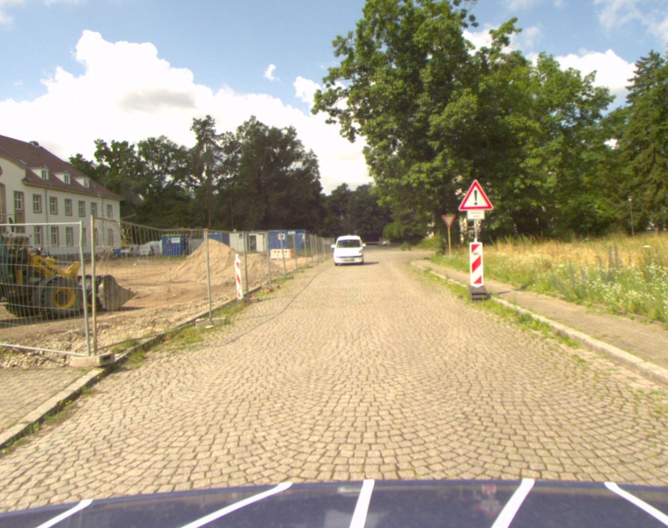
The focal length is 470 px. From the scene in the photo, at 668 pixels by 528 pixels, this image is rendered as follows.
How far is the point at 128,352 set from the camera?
738 centimetres

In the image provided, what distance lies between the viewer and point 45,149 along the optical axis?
233ft

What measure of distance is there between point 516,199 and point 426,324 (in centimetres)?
2183

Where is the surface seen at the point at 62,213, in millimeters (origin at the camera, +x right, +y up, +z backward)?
(-34098, 6561, -62908)

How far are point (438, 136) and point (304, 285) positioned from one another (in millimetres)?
13468

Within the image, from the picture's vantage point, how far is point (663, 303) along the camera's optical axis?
7.35 meters

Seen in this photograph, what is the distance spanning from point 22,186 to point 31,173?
3.94 metres

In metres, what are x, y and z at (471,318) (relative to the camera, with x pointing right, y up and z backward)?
(3.10, -1.19, -10.26)

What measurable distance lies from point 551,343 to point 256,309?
770 centimetres

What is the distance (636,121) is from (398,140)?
4578 cm

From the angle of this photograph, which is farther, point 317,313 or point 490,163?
point 490,163

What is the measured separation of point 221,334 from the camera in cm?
961

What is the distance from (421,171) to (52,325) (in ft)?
68.9

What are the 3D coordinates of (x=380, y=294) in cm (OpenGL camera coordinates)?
(147, -90, -1397)

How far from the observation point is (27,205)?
56.7 m

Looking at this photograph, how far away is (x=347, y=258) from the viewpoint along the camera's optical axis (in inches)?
1093

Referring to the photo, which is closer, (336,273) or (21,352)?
(21,352)

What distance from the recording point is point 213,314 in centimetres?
1075

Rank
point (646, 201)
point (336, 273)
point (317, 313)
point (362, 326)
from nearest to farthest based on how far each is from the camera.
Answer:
point (362, 326), point (317, 313), point (336, 273), point (646, 201)

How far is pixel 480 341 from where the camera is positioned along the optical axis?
7936mm

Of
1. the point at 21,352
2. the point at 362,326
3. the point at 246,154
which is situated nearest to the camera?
the point at 21,352

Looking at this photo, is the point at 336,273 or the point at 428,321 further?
the point at 336,273

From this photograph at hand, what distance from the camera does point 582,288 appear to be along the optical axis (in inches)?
371
